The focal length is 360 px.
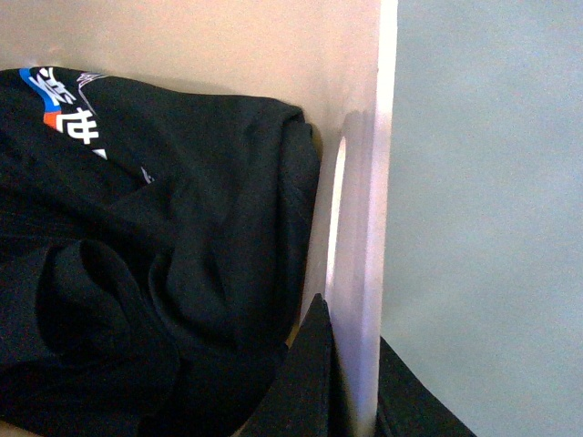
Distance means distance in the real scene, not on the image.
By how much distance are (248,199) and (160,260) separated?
0.073 m

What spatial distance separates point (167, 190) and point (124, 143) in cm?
4.6

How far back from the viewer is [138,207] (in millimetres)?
227

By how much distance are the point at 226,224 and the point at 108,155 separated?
10.9 cm

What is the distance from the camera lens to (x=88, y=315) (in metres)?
0.218

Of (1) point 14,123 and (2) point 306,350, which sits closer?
(2) point 306,350

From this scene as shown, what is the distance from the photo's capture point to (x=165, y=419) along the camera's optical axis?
0.214m

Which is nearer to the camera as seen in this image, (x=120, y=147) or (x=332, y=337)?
(x=332, y=337)

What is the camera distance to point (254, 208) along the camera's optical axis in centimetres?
19.1

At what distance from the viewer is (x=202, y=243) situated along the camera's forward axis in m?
0.208

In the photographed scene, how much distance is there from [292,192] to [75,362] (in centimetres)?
16.6

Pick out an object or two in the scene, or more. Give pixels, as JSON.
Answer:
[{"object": "hamper", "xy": [364, 109]}]

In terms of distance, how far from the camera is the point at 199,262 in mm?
205

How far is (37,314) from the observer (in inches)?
7.79

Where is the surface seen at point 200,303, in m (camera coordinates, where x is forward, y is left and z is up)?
(0.200, 0.050, -0.044)

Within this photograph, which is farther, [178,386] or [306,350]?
[178,386]

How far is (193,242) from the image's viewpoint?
8.29 inches

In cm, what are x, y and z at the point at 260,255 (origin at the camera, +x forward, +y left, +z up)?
(18.8, 1.6, -1.7)
